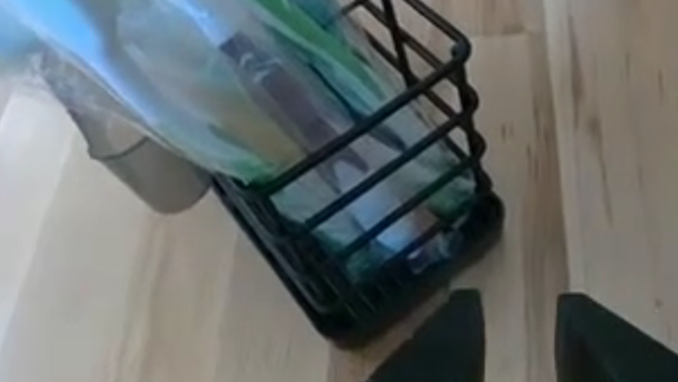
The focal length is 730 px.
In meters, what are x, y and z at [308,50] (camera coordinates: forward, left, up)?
(0.204, 0.007, 0.038)

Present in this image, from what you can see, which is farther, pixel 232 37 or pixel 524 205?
pixel 524 205

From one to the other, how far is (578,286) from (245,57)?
15.3cm

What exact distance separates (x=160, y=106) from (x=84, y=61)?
22 mm

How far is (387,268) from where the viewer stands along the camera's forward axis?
0.249 meters

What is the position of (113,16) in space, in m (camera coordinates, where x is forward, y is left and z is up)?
(0.132, 0.038, 0.030)

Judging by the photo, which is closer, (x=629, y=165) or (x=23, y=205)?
(x=629, y=165)

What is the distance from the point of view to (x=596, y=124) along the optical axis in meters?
0.296

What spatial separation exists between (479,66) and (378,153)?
0.142m

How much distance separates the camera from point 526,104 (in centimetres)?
31.3

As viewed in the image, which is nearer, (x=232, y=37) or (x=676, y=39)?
(x=232, y=37)

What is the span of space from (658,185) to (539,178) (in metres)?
0.047

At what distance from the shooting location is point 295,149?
193mm

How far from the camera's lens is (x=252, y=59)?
17.6cm

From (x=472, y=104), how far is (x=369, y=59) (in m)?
0.034

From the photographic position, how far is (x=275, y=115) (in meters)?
0.183

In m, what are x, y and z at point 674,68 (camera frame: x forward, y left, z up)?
(0.301, -0.146, 0.054)

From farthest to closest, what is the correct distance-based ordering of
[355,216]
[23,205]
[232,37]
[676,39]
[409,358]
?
[23,205]
[676,39]
[355,216]
[232,37]
[409,358]

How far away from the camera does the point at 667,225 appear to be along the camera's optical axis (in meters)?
0.261

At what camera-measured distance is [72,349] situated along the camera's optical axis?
30.5 cm

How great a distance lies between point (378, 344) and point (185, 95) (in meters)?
0.141

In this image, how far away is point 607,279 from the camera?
0.256 m

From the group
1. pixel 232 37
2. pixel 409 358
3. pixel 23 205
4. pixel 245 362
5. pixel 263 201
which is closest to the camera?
pixel 409 358
